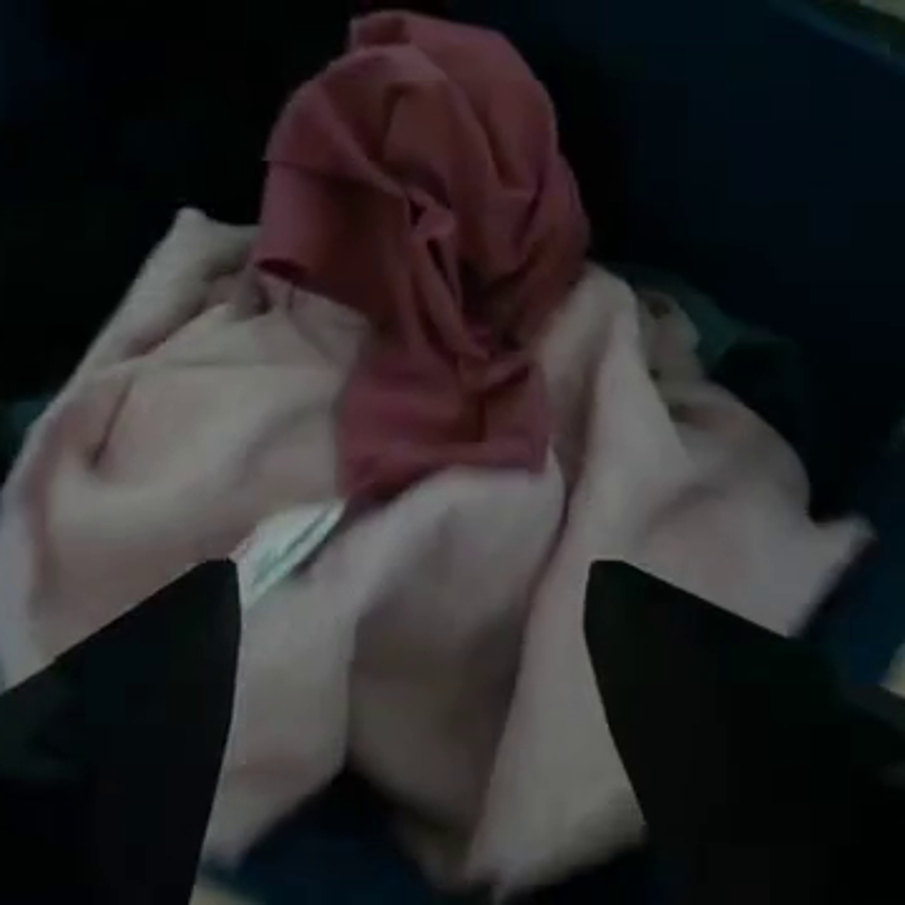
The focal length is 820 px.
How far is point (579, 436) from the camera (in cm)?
25.1
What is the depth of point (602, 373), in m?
0.26
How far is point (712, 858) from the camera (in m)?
0.08
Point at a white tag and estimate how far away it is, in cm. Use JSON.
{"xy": [280, 549], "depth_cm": 22.6}
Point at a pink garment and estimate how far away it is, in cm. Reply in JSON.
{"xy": [423, 227], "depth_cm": 25.2}
